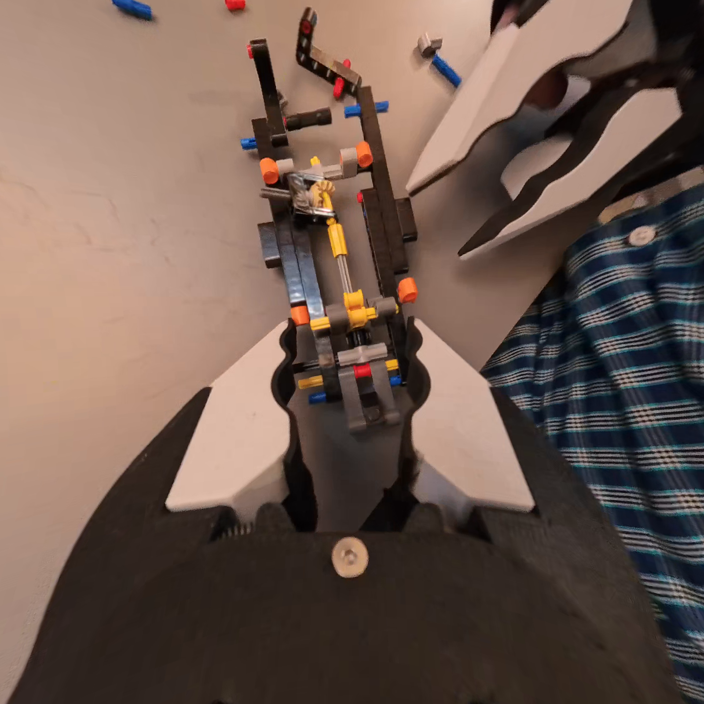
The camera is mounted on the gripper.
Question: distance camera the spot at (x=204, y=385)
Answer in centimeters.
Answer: Estimated at 14.8 centimeters.

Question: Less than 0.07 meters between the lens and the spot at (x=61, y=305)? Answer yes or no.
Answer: no

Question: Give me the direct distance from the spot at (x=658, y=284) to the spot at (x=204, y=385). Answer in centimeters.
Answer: Roughly 24.0 centimeters in a straight line.

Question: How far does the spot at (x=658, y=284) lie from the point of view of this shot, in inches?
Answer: That's 6.1 inches.

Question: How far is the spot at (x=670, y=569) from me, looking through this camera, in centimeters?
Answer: Depth: 14.2 centimeters.

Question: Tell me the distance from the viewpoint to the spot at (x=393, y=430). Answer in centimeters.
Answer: About 17.8 centimeters from the camera.

